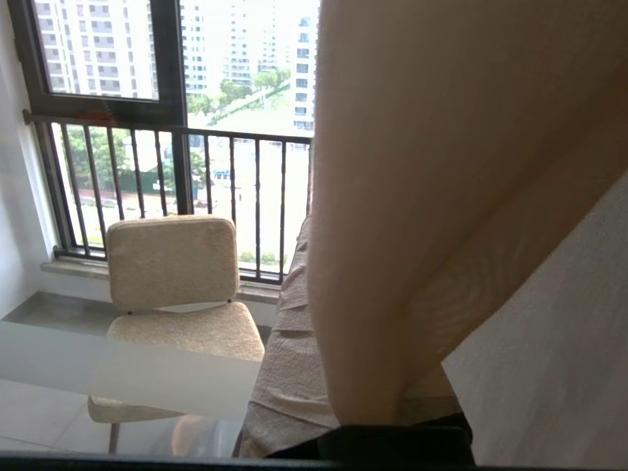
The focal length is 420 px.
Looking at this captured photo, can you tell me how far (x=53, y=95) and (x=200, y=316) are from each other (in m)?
1.212

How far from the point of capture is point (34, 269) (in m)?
2.147

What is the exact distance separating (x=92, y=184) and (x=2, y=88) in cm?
53.2

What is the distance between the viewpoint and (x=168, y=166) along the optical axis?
1.950 metres

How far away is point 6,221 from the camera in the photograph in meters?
1.983

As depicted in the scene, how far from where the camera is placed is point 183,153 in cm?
191.0

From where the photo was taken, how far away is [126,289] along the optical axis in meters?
1.606

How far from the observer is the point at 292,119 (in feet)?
5.836

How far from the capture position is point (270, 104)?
1.768 meters

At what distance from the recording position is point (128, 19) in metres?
1.715

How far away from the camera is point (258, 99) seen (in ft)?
5.802

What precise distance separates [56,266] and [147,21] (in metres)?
1.280

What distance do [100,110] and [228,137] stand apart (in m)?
0.606

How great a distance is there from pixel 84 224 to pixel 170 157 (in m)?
0.642

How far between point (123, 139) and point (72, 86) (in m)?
0.314

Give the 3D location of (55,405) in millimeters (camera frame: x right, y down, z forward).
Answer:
(-1064, 700, 1711)

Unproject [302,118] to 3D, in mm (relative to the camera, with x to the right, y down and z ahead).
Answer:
(-43, -481, 1769)

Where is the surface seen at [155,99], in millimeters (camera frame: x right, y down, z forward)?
(-685, -587, 1835)
